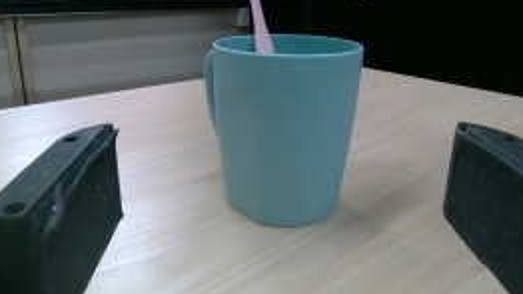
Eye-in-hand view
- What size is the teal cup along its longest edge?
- 0.125 metres
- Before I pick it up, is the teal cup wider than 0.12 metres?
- No
